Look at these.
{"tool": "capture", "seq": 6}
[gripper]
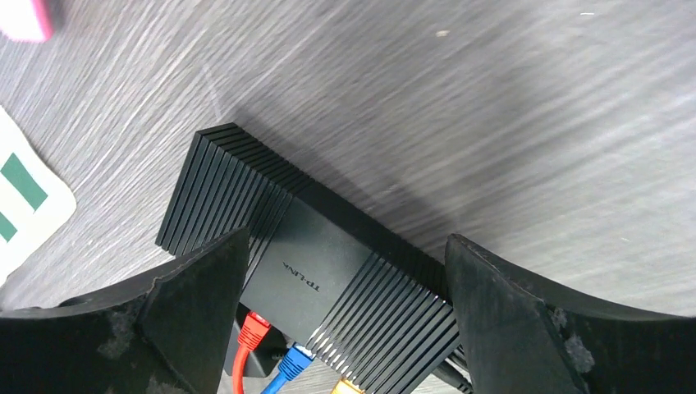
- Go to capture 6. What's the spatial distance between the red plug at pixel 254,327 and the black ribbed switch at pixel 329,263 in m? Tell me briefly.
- 0.062 m
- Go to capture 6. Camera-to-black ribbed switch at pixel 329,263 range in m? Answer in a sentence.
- The black ribbed switch at pixel 329,263 sits about 0.146 m away.
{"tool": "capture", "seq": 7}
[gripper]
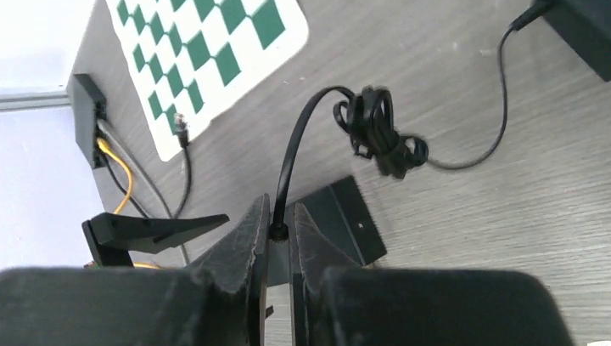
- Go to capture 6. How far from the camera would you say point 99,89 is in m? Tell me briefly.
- Depth: 0.194 m.
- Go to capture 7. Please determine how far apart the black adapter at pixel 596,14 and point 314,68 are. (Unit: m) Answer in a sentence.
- That's roughly 0.179 m.
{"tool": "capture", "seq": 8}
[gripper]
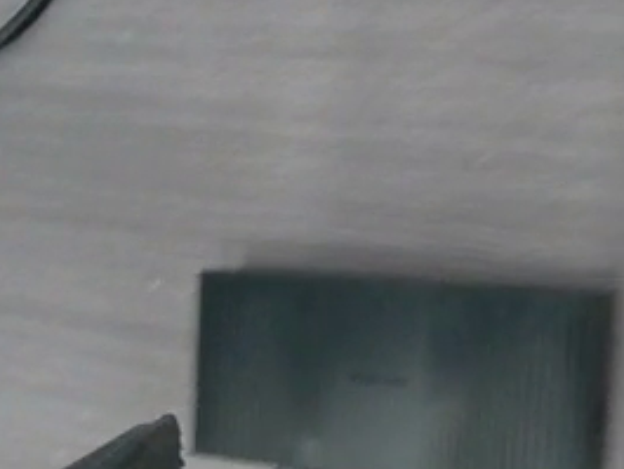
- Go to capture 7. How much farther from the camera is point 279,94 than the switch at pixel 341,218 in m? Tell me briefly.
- Around 0.057 m, I think.
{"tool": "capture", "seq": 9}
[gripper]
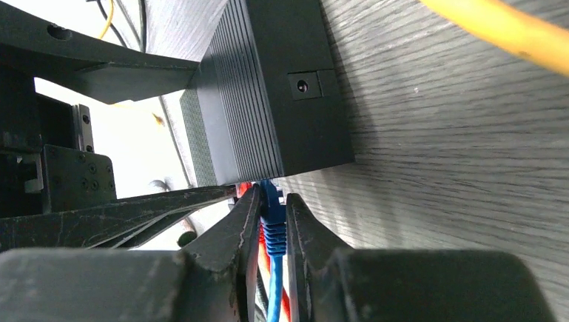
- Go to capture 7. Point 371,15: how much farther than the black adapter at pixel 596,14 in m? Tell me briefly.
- Estimated 0.089 m.
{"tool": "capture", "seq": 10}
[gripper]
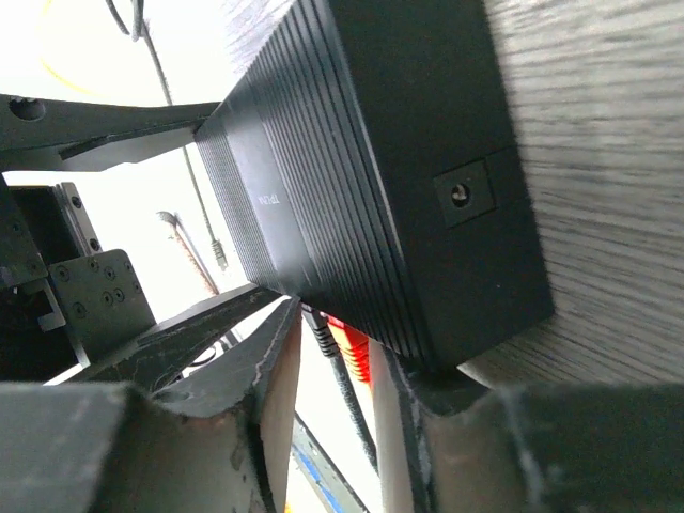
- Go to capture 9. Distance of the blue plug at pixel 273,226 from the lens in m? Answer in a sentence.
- The camera is 0.137 m from the blue plug at pixel 273,226.
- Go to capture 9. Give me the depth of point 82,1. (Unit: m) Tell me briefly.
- About 0.696 m from the camera.
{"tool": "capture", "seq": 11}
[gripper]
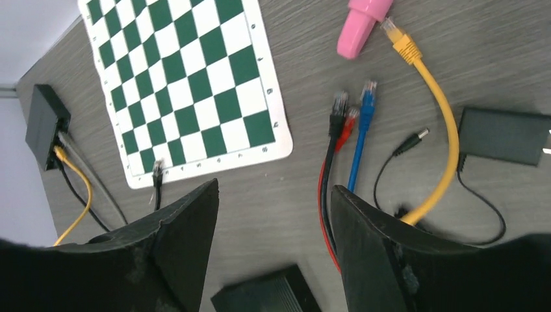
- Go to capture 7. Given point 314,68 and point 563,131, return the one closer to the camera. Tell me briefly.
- Closer: point 563,131
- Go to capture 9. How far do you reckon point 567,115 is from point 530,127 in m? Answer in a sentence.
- I'd say 0.007 m.
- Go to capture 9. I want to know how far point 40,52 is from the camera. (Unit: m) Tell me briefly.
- Roughly 0.139 m.
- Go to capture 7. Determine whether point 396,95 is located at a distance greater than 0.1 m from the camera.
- Yes.
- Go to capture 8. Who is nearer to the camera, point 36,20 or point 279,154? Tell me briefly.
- Point 279,154, I think.
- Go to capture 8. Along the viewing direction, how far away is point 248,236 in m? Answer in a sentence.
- I'd estimate 0.379 m.
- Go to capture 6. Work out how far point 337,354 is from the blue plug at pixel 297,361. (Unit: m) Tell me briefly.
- Estimated: 0.032 m.
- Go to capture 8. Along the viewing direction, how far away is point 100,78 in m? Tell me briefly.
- Maybe 0.416 m.
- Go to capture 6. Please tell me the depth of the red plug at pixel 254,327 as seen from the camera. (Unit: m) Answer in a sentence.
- I'd say 0.176 m.
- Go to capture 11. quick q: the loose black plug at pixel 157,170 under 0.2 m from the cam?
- No.
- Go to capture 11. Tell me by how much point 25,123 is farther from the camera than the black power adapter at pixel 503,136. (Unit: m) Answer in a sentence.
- I'd say 0.539 m.
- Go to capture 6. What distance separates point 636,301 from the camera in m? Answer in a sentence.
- It's about 0.140 m away.
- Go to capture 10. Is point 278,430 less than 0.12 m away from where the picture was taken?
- Yes.
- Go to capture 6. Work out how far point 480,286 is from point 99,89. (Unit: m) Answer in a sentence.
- That's roughly 0.216 m.
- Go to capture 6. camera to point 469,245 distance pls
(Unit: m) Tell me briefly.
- Close to 0.123 m.
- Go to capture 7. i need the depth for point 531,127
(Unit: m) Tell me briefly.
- Maybe 0.201 m.
